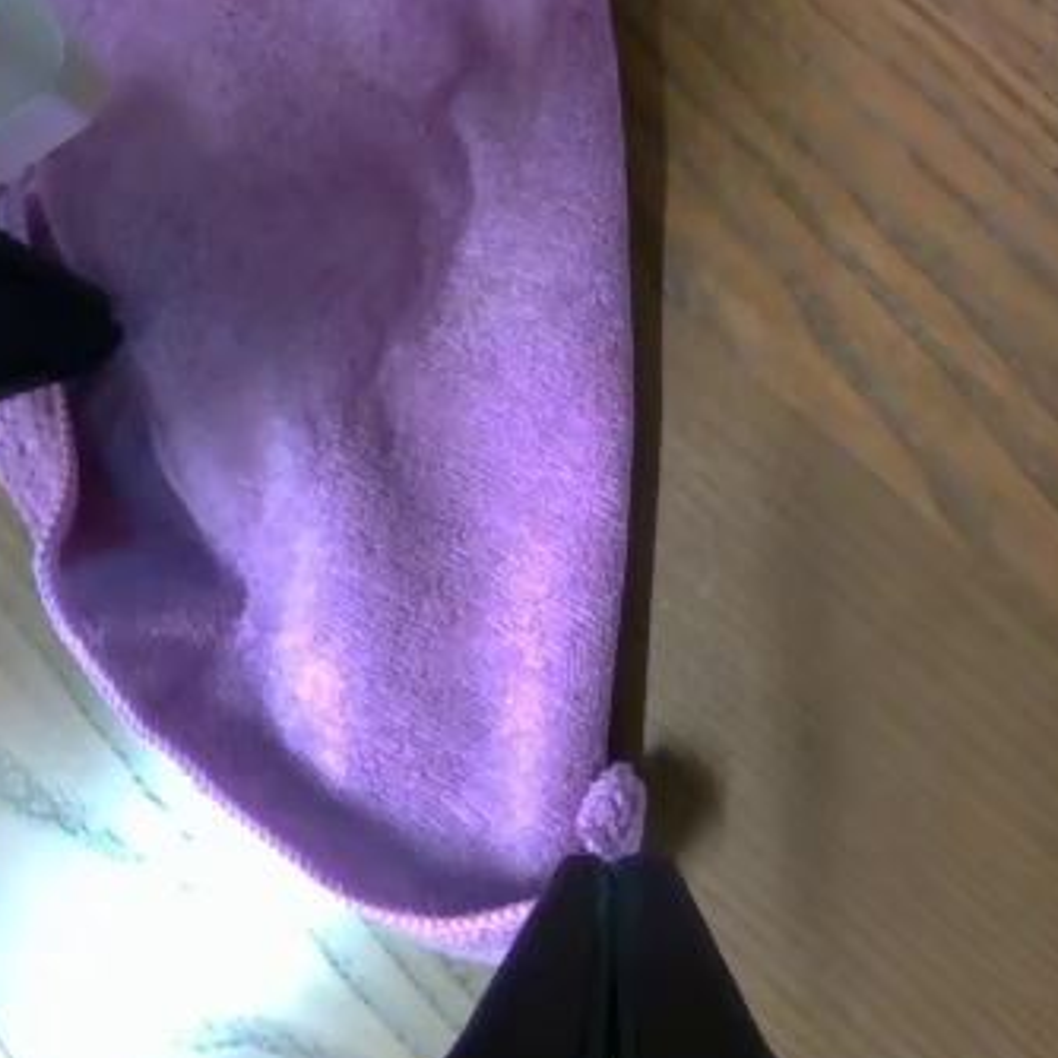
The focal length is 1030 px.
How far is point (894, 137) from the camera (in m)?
0.24
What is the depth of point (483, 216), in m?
0.24
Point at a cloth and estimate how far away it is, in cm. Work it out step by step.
Location: (365, 467)
Endpoints: (1, 476), (631, 476)
Apparent span = 631 - 1 = 630 px
Real span ≈ 14.8 cm
Distance = focal length * real span / apparent span = 1030 * 14.8 / 630 = 24.2 cm
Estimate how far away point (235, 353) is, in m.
0.23
